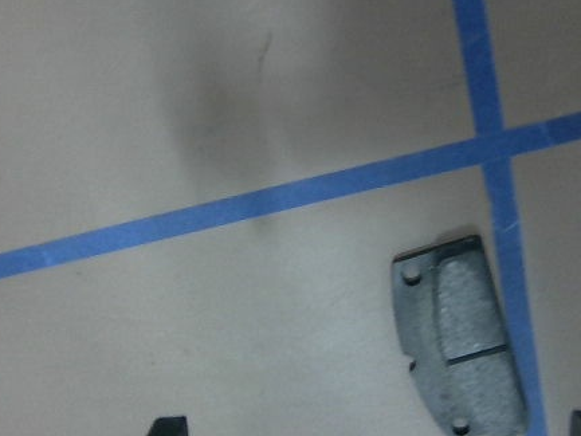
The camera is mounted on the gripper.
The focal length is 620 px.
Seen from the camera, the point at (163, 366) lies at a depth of 0.262 meters.
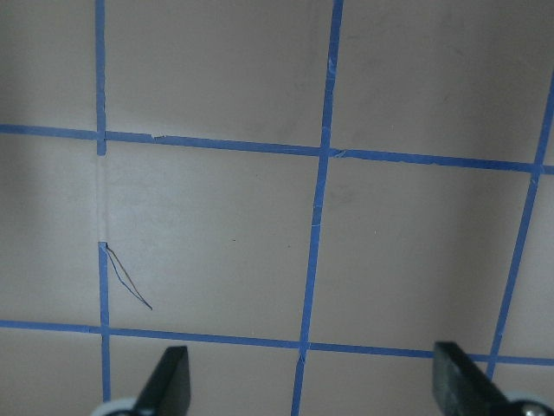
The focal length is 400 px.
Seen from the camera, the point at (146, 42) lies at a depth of 0.420 meters.
